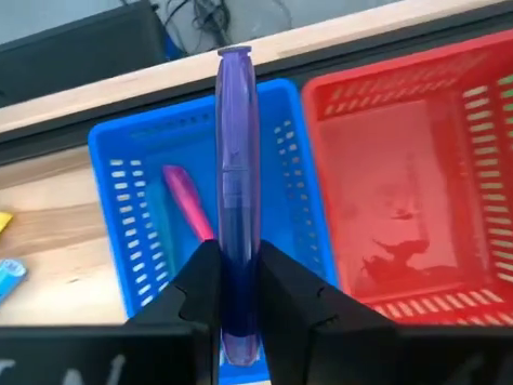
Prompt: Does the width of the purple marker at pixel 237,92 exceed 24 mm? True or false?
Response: false

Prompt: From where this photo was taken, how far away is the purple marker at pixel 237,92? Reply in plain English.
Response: The depth is 94 mm.

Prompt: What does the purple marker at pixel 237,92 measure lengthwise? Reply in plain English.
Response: Estimated 87 mm.

